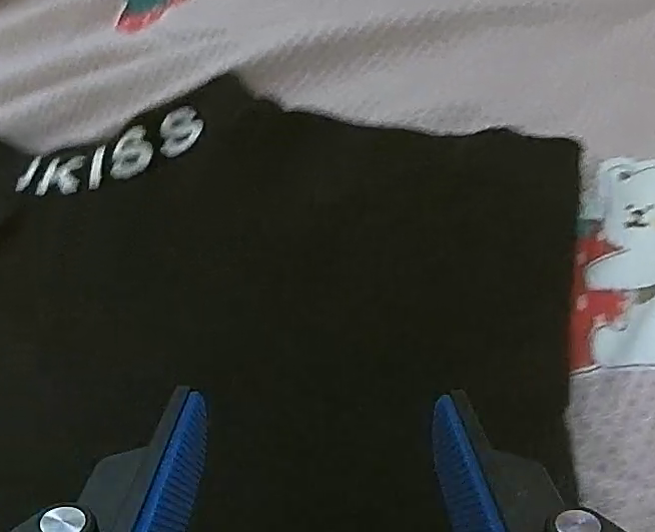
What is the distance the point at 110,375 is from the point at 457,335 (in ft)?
0.363

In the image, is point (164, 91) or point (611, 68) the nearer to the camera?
point (611, 68)

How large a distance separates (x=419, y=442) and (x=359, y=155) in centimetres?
11.3

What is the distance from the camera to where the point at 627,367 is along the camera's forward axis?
6.69 inches

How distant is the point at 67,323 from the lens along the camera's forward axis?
0.679 feet

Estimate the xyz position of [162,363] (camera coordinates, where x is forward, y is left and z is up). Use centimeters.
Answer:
(19.0, 5.3, -3.1)

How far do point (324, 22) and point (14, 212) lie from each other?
171mm

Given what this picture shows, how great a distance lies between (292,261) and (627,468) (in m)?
0.124

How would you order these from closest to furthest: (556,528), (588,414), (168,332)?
1. (556,528)
2. (588,414)
3. (168,332)

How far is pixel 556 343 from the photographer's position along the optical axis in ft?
0.542

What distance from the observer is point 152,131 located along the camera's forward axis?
257 mm

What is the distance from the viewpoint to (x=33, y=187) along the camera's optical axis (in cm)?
25.8

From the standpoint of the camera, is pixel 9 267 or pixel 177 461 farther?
pixel 9 267

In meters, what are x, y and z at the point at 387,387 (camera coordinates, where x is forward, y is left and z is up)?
(0.170, -0.017, -0.034)

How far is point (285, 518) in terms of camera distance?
0.505ft

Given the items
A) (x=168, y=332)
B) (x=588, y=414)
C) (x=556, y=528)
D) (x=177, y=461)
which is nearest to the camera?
(x=556, y=528)

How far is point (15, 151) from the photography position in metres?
0.277

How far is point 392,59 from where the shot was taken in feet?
0.852

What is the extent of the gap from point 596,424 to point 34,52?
0.366m

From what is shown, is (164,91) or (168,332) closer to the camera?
(168,332)

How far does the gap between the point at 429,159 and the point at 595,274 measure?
0.235 ft

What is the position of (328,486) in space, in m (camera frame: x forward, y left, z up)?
(0.157, 0.000, -0.059)

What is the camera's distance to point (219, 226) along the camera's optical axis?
0.220 metres
